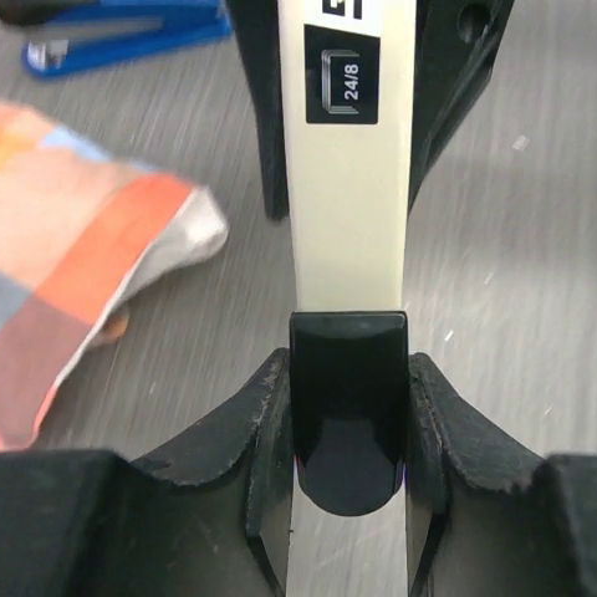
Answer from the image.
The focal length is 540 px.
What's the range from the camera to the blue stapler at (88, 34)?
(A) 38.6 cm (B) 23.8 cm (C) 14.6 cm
(A) 38.6 cm
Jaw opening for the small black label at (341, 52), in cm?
1.3 cm
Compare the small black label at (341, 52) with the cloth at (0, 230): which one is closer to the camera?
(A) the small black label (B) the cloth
(A) the small black label
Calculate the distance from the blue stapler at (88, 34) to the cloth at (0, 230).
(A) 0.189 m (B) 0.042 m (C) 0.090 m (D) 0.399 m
(A) 0.189 m
